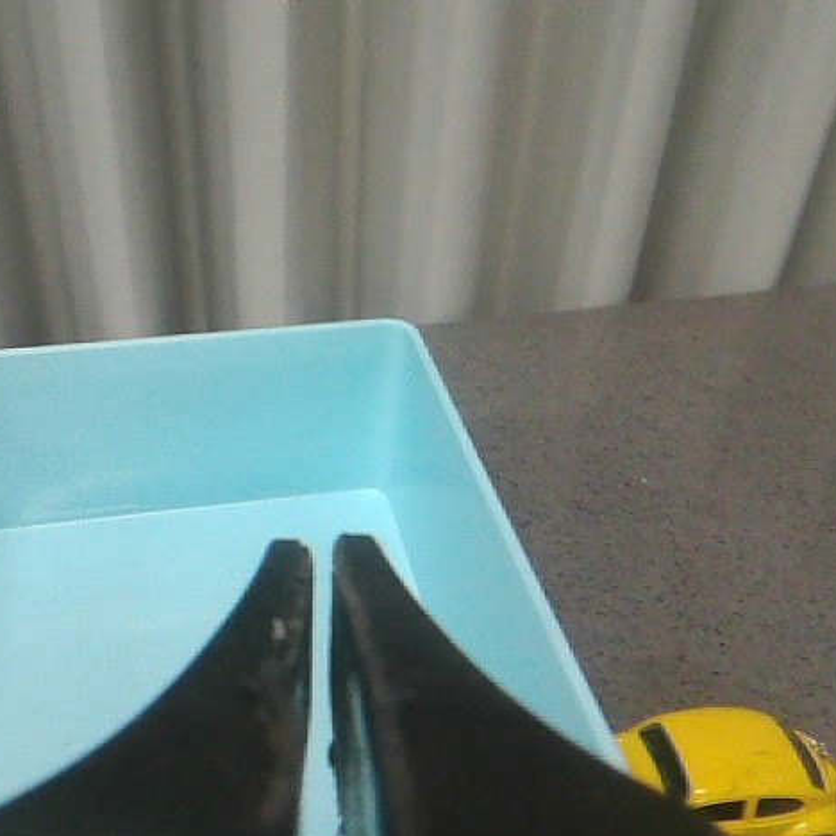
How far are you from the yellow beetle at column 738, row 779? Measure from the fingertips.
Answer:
25.1 cm
